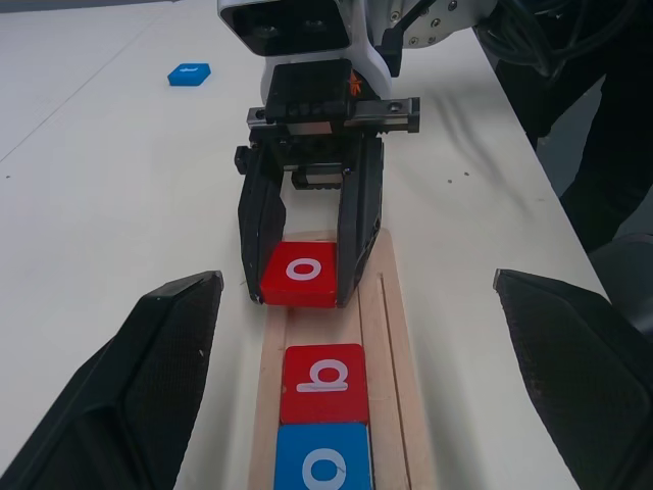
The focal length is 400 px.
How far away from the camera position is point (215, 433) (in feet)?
0.501

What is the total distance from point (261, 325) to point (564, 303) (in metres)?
0.132

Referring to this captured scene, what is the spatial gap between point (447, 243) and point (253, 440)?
136mm

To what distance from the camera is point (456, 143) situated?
282mm

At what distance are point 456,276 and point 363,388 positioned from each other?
3.26 inches

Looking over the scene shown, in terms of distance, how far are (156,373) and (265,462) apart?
0.094m

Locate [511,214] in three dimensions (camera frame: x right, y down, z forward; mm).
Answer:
(106, -20, 231)

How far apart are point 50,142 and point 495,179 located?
34.1 cm

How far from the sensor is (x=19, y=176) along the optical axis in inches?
11.60

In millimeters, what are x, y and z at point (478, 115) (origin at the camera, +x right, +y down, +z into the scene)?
(115, -101, 304)

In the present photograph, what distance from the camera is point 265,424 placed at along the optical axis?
0.152m

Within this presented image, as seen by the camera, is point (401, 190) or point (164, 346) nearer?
point (164, 346)

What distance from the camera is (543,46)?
0.673ft

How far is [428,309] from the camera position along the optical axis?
0.609ft

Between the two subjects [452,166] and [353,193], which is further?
[452,166]

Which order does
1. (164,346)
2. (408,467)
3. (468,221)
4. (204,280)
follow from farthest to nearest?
1. (468,221)
2. (408,467)
3. (204,280)
4. (164,346)

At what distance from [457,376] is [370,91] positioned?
132mm

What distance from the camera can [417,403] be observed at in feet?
0.504

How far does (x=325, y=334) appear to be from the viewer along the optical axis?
6.91 inches

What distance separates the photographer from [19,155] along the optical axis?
314mm

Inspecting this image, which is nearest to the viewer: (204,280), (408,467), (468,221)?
(204,280)

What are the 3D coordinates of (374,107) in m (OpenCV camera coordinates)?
(0.021, -0.062, 0.175)

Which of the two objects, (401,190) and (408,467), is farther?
(401,190)
